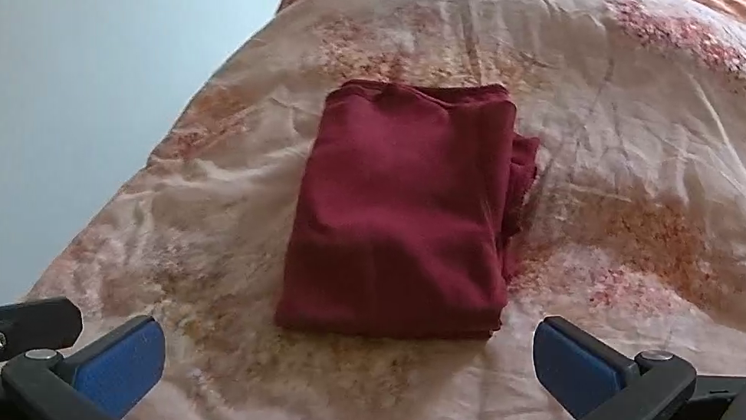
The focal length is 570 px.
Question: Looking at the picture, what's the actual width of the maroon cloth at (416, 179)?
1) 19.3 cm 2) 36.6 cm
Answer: 1)

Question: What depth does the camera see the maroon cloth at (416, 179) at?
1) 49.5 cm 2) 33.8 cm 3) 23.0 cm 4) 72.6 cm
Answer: 1)

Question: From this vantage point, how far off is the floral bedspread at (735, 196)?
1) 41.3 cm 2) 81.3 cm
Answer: 1)

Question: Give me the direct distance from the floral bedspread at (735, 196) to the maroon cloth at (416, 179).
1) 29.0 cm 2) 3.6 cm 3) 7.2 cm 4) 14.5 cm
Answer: 1)

